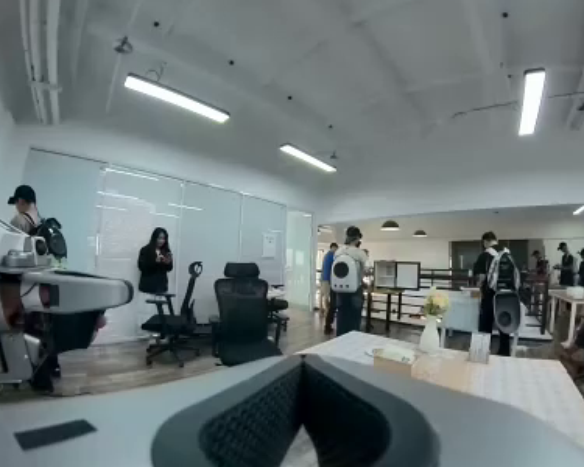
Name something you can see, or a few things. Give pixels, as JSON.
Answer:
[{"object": "tissue holder", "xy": [396, 360]}]

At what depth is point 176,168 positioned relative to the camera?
346.5cm

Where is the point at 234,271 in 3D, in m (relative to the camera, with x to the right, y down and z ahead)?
(-0.568, 0.371, 2.271)

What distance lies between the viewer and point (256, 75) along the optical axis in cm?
297.8

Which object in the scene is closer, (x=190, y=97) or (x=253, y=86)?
(x=190, y=97)

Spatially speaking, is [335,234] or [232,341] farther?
[335,234]

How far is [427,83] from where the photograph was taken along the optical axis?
273.6 cm

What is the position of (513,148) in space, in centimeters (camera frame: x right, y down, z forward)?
(364.0, -147.3, 287.3)

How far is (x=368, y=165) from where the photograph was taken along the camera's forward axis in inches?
188.26

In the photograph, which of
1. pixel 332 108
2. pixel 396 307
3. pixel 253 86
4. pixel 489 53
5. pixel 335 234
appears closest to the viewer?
pixel 489 53

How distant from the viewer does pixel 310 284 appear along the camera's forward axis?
17.726 ft

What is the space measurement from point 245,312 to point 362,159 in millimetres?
4108

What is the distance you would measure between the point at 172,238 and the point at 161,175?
0.974m

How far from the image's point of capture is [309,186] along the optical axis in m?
5.401

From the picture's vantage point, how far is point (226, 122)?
392.4 centimetres

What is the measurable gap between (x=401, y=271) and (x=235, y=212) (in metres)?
2.980

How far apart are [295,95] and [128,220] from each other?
3.037 meters

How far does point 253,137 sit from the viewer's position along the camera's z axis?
4.400 meters
